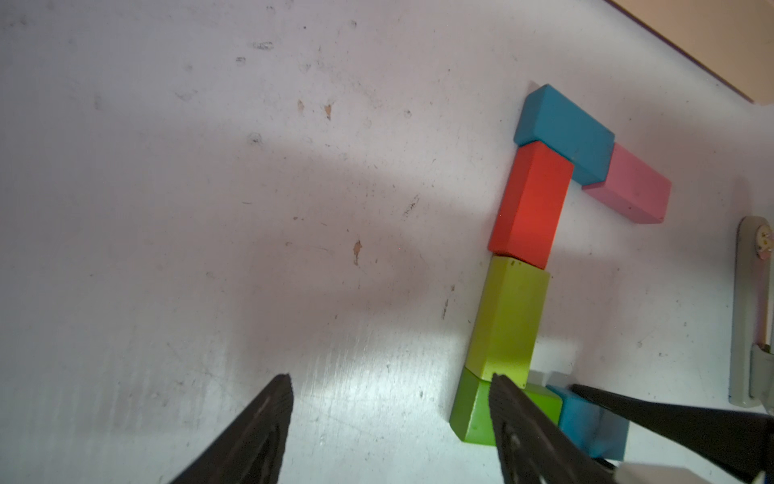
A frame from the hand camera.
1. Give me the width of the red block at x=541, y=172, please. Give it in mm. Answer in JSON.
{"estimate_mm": 32}
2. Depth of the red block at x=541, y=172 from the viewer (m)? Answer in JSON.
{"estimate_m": 0.145}
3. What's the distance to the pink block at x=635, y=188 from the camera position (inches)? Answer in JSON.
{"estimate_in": 6.7}
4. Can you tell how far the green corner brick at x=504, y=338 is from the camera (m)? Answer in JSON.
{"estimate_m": 0.138}
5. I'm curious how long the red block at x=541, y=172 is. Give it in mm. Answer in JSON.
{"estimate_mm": 59}
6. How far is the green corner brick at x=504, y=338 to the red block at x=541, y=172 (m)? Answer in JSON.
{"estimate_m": 0.085}
